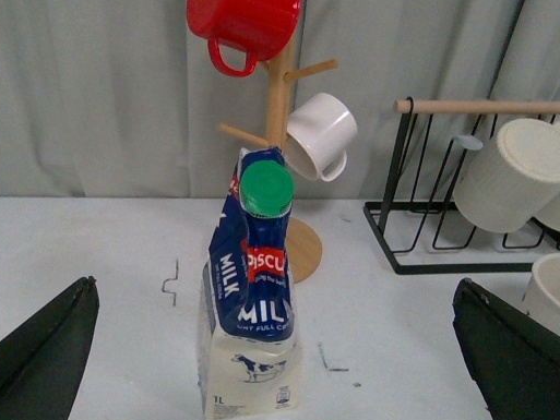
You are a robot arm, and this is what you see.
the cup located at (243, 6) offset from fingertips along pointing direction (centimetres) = 27.2
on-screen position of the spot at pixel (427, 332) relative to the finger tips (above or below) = below
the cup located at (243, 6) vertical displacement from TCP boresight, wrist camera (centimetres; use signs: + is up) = 2.6
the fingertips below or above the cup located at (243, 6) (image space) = below
